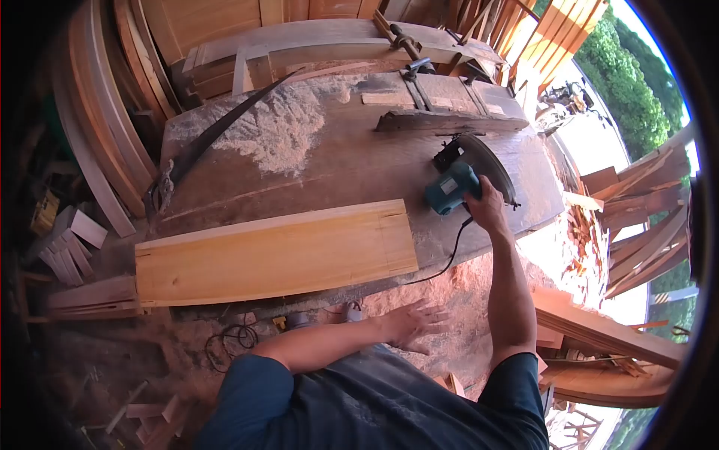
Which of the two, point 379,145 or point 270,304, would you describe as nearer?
point 270,304

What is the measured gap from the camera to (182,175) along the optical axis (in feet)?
1.758

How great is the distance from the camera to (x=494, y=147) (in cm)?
71.7

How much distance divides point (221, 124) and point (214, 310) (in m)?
0.552

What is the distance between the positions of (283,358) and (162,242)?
459 millimetres

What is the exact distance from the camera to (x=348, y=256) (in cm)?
50.8

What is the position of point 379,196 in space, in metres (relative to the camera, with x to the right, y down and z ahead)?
(0.069, -0.087, 0.614)

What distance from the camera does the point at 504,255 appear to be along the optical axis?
14.07 inches

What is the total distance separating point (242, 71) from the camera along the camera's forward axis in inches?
27.67

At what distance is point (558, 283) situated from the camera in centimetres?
173.3

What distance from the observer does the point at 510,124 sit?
2.226ft

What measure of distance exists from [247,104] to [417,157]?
57.0cm

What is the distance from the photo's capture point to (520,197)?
0.687 m

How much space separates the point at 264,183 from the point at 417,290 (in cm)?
116.0

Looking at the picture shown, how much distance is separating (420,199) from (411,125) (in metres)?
0.228

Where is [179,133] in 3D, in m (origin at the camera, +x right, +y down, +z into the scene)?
(-0.586, -0.320, 0.558)

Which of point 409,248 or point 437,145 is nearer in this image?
point 409,248

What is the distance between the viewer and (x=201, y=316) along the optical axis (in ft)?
1.582

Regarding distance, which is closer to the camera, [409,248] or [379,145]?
[409,248]

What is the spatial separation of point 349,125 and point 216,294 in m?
0.585

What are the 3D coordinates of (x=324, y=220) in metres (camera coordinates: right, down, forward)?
(-0.066, -0.018, 0.509)
